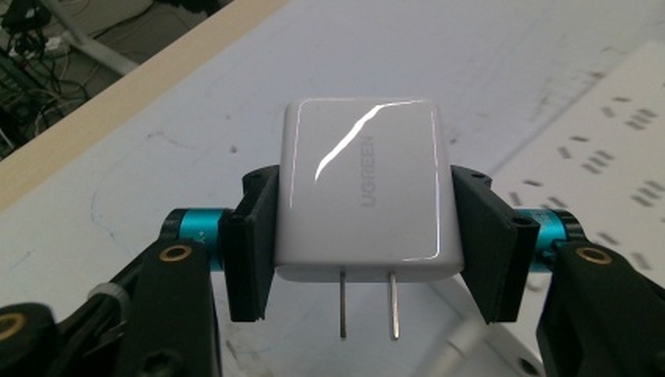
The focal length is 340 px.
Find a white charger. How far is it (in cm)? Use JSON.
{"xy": [367, 231], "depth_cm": 9.0}
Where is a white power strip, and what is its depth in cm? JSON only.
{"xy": [587, 170], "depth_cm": 17.3}
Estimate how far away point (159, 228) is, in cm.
21.2
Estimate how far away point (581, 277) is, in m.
0.063
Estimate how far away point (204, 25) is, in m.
0.330
